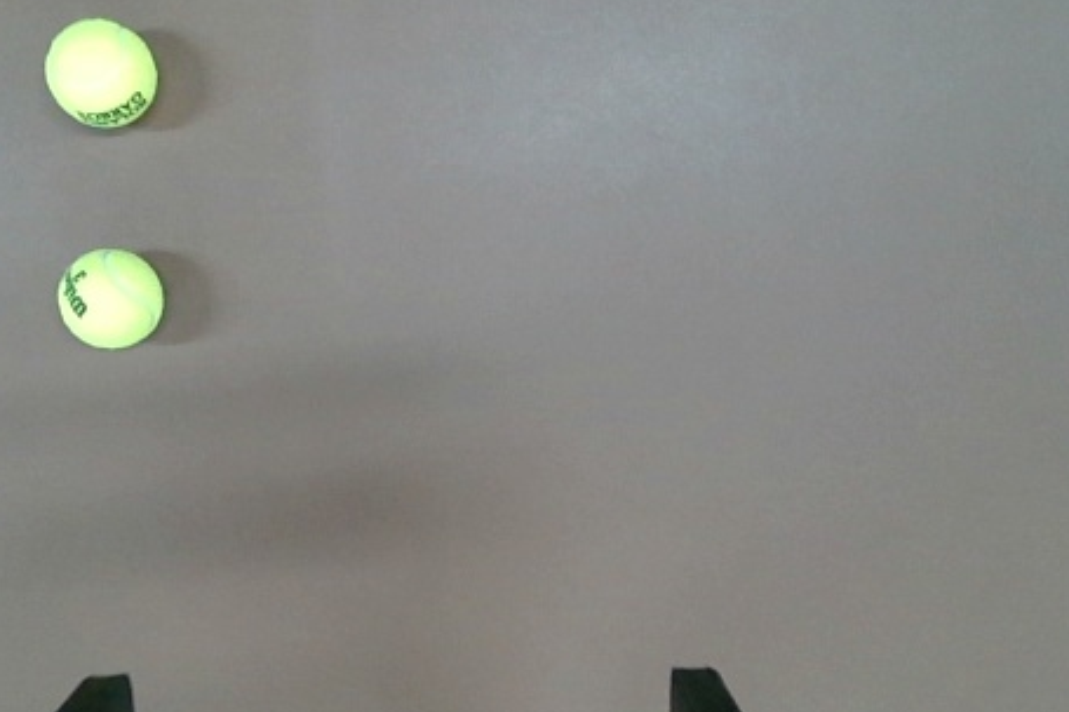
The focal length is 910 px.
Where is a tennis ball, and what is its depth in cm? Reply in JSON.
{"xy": [99, 69], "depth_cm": 56.7}
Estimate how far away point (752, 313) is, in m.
0.649
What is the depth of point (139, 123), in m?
0.633
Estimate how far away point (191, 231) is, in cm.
64.5
